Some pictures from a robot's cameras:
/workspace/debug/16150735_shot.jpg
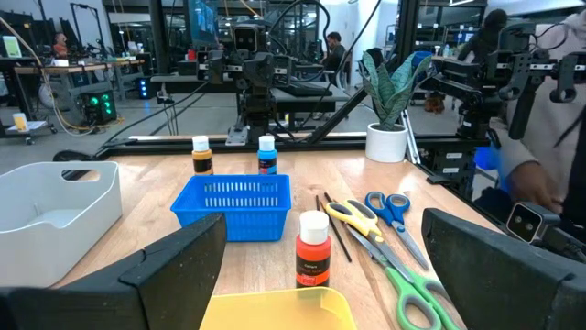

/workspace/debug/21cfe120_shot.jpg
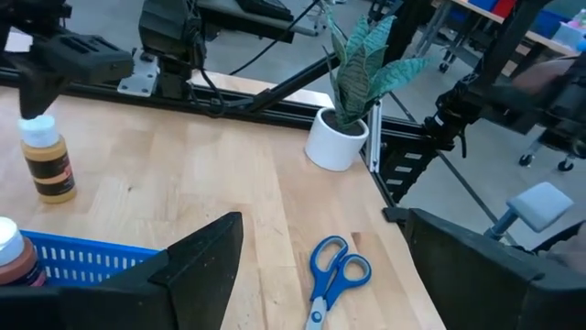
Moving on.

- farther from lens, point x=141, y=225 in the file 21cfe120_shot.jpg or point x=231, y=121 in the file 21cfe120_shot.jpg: Point x=231, y=121 in the file 21cfe120_shot.jpg.
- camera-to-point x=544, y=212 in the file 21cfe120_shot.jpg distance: 0.761 metres.
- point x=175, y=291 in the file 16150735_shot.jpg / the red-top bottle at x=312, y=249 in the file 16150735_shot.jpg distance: 0.208 metres.
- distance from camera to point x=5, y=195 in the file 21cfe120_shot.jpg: 0.316 metres.
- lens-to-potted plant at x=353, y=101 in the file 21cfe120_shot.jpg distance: 0.455 metres.
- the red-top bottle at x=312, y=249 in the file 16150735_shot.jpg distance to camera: 0.270 metres.
